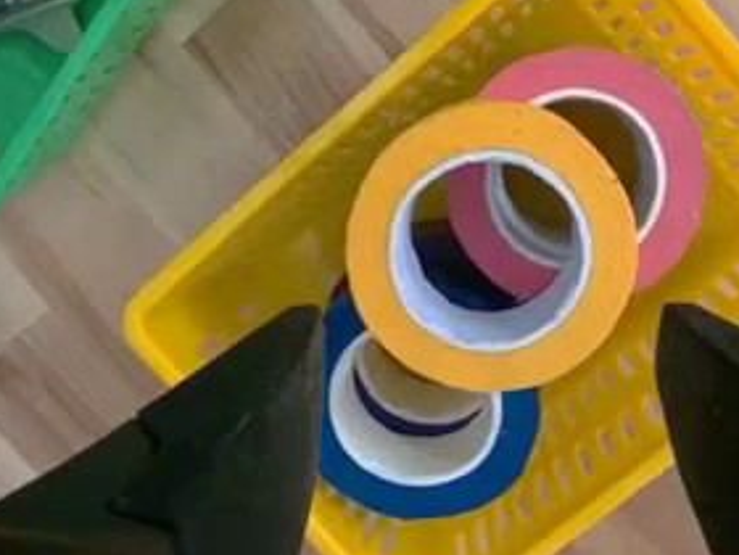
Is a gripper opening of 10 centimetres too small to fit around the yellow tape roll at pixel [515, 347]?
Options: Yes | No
No

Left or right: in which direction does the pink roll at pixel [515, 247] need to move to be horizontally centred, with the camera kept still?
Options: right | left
left

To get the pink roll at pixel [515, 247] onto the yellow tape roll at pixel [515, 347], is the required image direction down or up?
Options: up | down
down

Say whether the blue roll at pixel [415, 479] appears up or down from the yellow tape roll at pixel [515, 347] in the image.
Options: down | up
down

